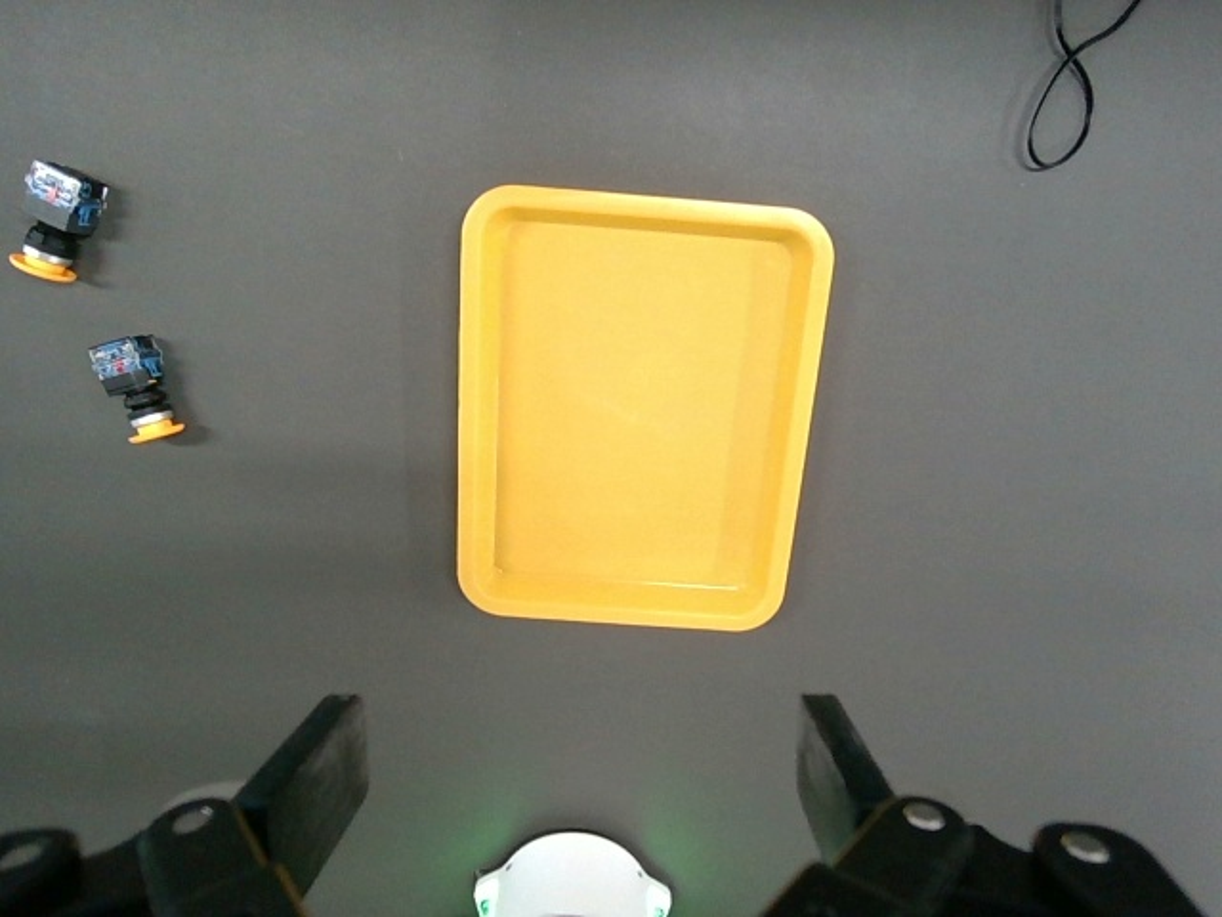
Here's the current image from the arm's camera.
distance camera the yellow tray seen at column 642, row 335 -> The camera is 0.567m from the yellow tray seen at column 642, row 335.
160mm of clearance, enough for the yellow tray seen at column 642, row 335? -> nope
